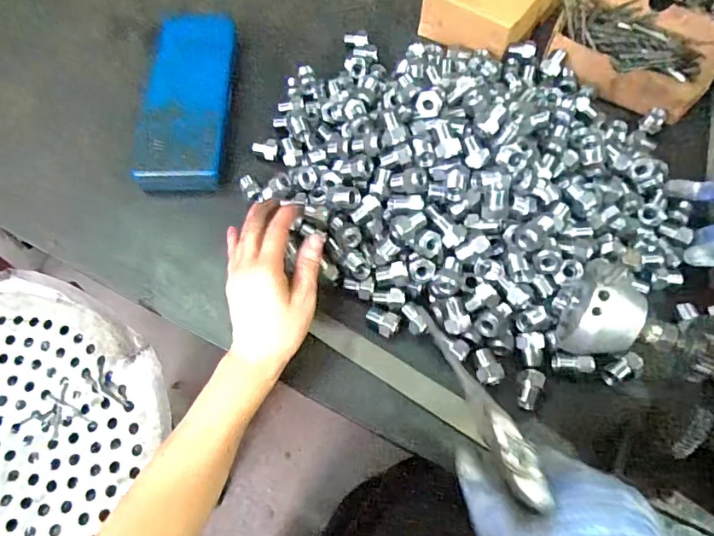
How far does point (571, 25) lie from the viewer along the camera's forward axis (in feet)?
2.010

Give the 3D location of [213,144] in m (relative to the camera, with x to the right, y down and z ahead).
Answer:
(-0.154, -0.131, 0.519)

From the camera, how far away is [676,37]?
2.030 feet

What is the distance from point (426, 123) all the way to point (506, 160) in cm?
8.1

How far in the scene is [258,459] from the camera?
37.22 inches

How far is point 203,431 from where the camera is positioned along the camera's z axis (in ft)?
1.169

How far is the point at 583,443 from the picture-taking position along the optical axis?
0.417m

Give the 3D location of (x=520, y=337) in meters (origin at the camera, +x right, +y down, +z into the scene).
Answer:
(0.138, 0.060, 0.438)

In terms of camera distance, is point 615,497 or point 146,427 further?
point 146,427

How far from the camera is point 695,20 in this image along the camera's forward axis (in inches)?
24.10

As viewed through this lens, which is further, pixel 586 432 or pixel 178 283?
pixel 178 283

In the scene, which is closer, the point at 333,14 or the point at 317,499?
the point at 333,14

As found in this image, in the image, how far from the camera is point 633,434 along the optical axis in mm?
414

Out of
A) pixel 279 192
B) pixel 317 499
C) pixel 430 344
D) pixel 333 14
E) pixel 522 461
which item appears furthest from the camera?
pixel 317 499

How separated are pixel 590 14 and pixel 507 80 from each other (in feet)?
0.511

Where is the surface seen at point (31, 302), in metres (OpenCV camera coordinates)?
(-0.342, 0.036, 0.490)

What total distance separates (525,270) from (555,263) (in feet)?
0.079

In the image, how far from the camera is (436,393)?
42.7 centimetres

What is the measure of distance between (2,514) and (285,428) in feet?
1.950

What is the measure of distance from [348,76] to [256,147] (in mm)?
147

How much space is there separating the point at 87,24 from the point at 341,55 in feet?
1.104

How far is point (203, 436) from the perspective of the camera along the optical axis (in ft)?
1.162

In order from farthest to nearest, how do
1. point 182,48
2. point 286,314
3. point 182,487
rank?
point 182,48 > point 286,314 > point 182,487
